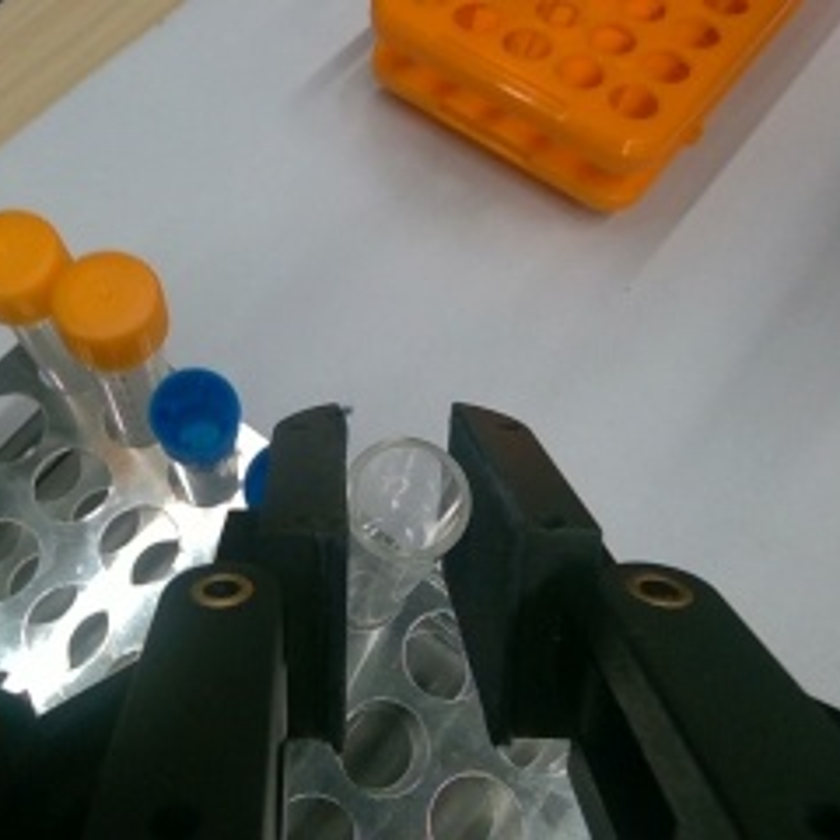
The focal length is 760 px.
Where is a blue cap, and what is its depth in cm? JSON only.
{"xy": [194, 400], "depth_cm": 13.5}
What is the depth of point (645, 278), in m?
0.289
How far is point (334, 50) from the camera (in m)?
0.342
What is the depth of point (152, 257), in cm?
29.7
